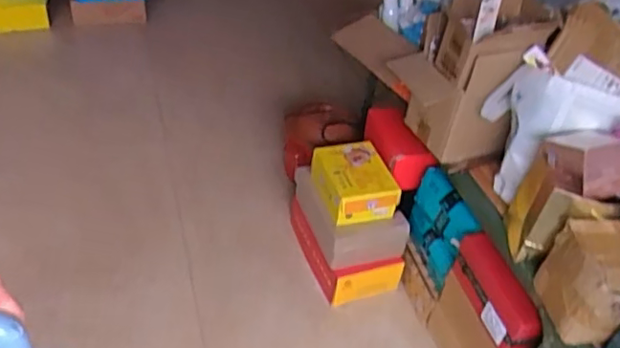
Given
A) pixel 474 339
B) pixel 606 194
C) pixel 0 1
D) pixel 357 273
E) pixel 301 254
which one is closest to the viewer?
pixel 606 194

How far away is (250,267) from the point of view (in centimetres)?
163.2

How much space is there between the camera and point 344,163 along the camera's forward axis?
4.635 feet

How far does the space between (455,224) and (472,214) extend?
62 millimetres

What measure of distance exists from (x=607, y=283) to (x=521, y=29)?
479 mm

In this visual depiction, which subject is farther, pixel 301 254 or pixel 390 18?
pixel 301 254

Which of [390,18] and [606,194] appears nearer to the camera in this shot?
[606,194]

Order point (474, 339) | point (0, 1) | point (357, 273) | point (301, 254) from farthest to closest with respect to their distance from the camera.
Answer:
point (0, 1)
point (301, 254)
point (357, 273)
point (474, 339)

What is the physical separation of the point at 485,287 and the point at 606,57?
1.593ft

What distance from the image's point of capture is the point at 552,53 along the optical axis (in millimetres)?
1138

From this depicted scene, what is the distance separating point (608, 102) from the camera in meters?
1.047

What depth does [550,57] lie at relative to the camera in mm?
1131

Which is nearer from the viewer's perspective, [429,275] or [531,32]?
[531,32]

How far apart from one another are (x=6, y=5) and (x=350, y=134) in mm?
1328

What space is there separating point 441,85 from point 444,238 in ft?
1.175

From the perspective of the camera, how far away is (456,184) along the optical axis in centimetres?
126.4

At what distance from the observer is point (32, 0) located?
206.7cm

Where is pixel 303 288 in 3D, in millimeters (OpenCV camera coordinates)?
(-16, 289, 1483)

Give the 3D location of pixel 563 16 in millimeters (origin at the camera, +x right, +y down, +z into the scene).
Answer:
(482, -300, 1115)

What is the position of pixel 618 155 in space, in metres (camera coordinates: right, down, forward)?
(0.512, -0.031, 0.972)

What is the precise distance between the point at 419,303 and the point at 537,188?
49.5 centimetres

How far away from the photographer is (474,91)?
44.98 inches

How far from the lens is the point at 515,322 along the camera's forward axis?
1.067 metres
